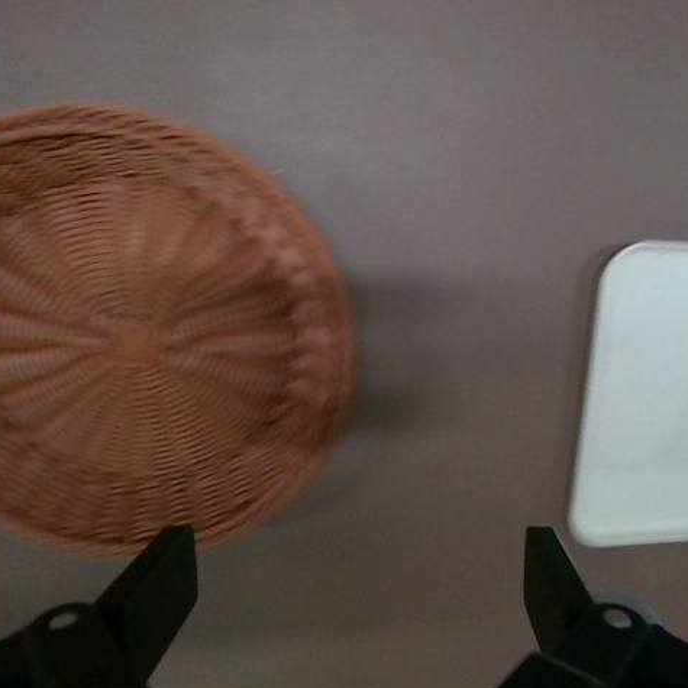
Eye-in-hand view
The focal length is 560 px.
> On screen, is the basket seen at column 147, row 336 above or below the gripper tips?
above
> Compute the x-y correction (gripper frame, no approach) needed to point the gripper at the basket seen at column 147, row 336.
left 16.9 cm, then up 2.6 cm
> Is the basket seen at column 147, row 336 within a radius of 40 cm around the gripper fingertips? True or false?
true
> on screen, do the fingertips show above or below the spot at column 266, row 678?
above
